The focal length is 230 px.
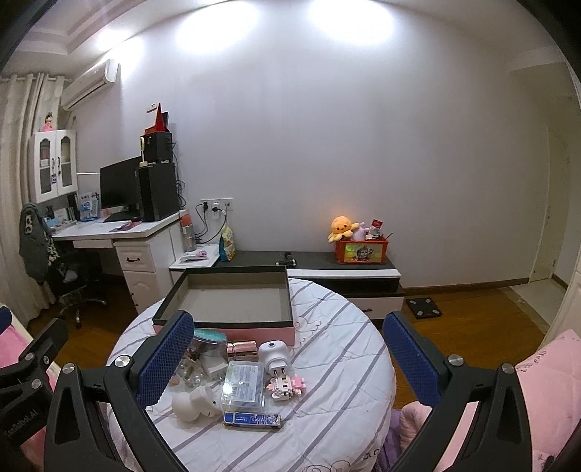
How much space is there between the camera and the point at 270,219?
1569 mm

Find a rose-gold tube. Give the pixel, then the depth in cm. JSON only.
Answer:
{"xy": [242, 349], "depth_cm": 33.5}

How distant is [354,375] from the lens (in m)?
0.308

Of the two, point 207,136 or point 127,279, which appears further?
point 207,136

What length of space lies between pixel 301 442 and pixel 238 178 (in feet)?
4.926

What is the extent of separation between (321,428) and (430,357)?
26.3cm

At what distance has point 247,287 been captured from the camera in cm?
58.2

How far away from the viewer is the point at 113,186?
4.476 ft

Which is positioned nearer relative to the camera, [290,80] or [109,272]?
[290,80]

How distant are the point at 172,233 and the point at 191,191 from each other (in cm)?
35.4

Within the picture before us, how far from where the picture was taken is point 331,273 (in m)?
1.290

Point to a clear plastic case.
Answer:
(244,383)

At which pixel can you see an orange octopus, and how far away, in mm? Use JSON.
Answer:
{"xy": [341, 227], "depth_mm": 1393}

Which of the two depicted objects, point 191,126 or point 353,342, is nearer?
point 353,342

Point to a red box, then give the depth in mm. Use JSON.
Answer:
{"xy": [361, 253], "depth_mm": 1390}

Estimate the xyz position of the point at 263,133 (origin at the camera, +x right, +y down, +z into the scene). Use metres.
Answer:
(-0.176, -0.685, 1.393)

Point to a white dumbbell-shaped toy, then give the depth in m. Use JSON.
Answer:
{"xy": [195, 401], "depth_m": 0.221}

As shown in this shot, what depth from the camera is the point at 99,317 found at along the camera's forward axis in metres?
1.292

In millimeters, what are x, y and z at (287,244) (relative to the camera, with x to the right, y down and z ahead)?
(-25, 59, 1616)

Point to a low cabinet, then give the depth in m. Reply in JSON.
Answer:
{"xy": [314, 271], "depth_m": 1.323}

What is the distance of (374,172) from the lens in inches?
56.47

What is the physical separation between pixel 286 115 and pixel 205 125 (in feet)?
1.866

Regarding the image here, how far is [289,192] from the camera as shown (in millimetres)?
1510
